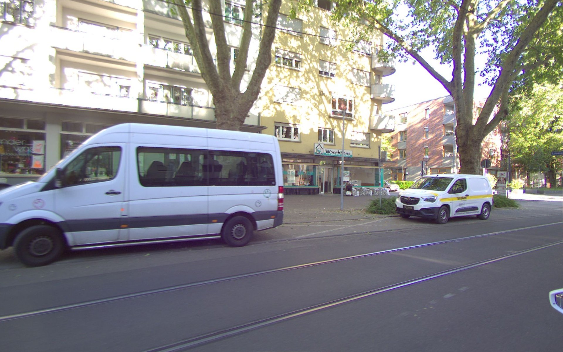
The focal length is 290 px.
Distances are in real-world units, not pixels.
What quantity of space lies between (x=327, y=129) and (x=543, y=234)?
1784 cm

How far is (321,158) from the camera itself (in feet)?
92.3

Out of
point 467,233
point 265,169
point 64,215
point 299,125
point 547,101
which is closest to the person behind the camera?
point 64,215

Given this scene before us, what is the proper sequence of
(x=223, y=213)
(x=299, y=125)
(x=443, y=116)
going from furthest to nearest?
(x=443, y=116) > (x=299, y=125) > (x=223, y=213)

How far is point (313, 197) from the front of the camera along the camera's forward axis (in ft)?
61.2

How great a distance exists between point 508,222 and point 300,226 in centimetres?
778

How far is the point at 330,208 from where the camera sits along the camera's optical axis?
13.2m

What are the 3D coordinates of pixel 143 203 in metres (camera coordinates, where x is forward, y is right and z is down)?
(5.70, -2.76, 0.48)

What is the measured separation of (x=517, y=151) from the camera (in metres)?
45.2

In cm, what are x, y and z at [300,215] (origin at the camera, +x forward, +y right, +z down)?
(1081, 63, 134)

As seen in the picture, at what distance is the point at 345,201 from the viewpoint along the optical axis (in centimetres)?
1686

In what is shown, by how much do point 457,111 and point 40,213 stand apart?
57.2ft

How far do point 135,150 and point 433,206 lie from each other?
962cm

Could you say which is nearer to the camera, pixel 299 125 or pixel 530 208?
pixel 530 208

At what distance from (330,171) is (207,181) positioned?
1992 cm

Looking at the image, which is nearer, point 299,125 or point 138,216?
point 138,216

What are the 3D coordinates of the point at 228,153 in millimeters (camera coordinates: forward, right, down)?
(6729, -1278, -554)

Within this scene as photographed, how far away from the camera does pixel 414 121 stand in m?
48.1

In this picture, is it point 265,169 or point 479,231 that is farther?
point 479,231

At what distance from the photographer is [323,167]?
24832 millimetres

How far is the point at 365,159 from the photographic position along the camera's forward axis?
27.1 meters

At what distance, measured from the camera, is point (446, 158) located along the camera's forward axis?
141ft

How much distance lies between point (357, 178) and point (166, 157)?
2284cm
